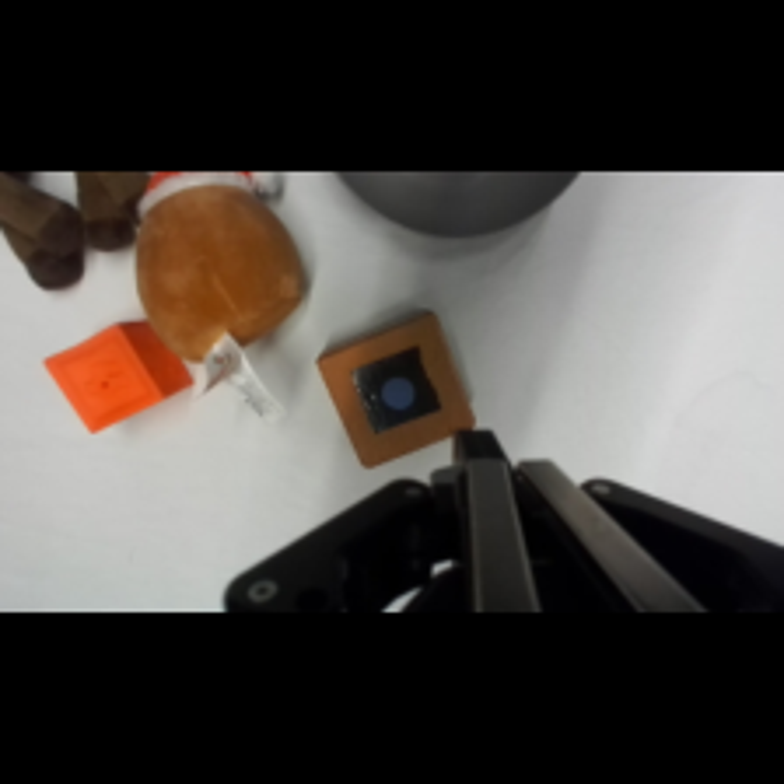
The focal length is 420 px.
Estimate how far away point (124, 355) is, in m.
0.275
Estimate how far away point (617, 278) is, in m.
0.324
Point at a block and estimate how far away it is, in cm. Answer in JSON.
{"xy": [397, 393], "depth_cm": 29.8}
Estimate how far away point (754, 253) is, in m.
0.323
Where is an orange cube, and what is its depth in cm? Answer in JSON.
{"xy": [124, 372], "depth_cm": 27.8}
